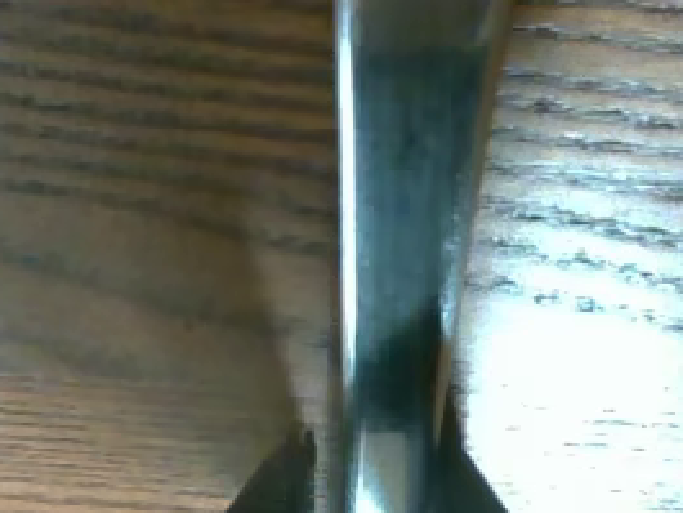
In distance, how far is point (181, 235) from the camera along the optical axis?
81 millimetres

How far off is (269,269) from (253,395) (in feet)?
0.054

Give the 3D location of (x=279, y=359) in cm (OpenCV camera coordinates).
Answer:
(-0.6, 1.1, 8.9)

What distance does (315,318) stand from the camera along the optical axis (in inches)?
3.39

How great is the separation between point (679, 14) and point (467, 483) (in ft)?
0.154

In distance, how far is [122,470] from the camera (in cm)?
9.9

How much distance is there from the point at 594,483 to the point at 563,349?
21 mm

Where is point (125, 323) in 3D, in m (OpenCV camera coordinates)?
(-0.022, 0.007, 0.087)

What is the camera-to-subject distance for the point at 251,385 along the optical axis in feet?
0.299

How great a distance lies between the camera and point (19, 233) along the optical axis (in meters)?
0.081

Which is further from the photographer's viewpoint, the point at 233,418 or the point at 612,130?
the point at 233,418

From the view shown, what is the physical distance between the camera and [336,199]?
0.256 ft

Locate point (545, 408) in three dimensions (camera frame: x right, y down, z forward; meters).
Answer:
(0.022, 0.016, 0.093)

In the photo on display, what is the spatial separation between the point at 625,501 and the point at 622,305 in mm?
29

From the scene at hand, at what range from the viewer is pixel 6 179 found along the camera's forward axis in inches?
3.07

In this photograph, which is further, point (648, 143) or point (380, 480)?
point (380, 480)

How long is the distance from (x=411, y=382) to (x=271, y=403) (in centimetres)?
1.6

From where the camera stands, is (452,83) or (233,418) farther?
(233,418)

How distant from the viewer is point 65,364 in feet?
0.296

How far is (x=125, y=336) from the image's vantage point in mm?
88
